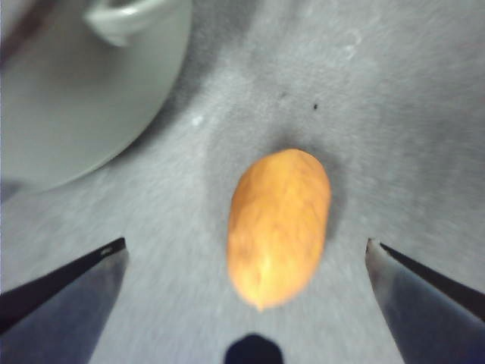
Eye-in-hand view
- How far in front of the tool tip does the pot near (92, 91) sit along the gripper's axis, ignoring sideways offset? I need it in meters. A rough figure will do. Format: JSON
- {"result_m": 0.05}
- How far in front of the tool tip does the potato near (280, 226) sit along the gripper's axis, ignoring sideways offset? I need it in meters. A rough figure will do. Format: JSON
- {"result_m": 0.04}
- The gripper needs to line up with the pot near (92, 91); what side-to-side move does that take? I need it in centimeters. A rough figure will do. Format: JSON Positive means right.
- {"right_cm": -7}
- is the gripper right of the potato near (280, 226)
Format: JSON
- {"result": false}
